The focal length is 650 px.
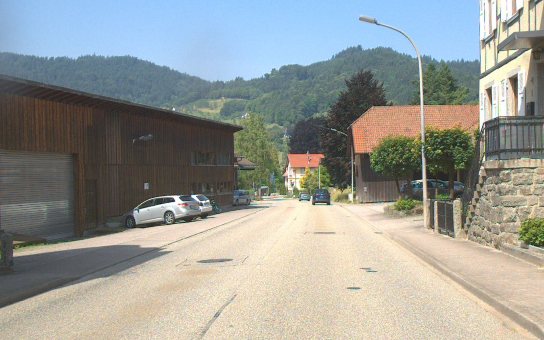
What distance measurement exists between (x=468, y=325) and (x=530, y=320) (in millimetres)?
708

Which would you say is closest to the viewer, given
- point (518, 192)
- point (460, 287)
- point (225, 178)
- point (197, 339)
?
point (197, 339)

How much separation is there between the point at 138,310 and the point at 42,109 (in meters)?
26.2

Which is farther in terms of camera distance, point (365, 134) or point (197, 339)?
point (365, 134)

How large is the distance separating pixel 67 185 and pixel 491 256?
88.0 feet

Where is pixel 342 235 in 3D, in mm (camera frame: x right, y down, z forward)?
(2394, 2117, 21833)

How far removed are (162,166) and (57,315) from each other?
37393 millimetres

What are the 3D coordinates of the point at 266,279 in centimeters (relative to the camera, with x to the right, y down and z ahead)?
(-8, 179, 1123)

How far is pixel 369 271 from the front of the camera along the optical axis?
12.4 metres

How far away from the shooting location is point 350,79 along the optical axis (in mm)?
76984

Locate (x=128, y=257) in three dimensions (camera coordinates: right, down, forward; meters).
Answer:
(-3.58, 2.09, 16.56)

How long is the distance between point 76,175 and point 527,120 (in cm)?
2696

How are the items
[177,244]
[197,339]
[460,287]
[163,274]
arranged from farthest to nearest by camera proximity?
[177,244] > [163,274] > [460,287] > [197,339]

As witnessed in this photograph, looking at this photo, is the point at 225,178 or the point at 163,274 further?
the point at 225,178

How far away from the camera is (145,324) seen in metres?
7.82

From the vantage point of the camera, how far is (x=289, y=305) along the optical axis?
874cm

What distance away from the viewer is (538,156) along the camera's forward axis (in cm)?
1435

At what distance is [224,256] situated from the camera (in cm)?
1549

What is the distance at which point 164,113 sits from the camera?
44350mm

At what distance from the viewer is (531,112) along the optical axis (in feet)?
51.2

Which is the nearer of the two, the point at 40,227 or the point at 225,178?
the point at 40,227

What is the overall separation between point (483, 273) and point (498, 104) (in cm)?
907

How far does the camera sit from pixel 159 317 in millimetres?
8226
